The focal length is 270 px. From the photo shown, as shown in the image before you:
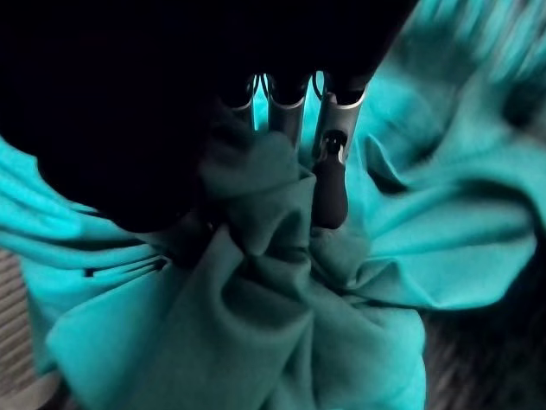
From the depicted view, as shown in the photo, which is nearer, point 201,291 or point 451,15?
point 201,291

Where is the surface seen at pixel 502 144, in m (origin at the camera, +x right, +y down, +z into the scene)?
(0.098, -0.026, 0.124)

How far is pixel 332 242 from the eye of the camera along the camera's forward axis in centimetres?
9.1

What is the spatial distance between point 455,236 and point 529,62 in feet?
0.327

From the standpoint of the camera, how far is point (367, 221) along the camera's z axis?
10.6 cm

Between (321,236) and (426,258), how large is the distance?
0.131 ft

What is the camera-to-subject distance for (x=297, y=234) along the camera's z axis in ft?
0.234

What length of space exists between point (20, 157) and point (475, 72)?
186mm

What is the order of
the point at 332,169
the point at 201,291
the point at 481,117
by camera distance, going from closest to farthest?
1. the point at 201,291
2. the point at 332,169
3. the point at 481,117

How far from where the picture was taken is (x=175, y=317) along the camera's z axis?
61 mm

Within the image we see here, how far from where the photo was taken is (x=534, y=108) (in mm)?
132

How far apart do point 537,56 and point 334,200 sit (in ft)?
0.440

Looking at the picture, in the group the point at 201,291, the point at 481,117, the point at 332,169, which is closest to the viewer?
the point at 201,291

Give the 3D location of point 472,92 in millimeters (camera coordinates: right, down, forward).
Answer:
(96, -54, 140)

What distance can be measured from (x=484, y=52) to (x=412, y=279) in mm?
121

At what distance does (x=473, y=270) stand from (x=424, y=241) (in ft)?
0.055

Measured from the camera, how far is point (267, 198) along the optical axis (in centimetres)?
6.7

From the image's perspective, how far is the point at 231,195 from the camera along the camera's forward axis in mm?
65

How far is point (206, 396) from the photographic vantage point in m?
0.055

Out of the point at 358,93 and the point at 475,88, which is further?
the point at 475,88

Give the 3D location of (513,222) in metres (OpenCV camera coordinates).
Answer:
(0.087, 0.007, 0.103)

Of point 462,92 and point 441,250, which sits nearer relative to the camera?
point 441,250

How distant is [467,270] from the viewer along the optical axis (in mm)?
95
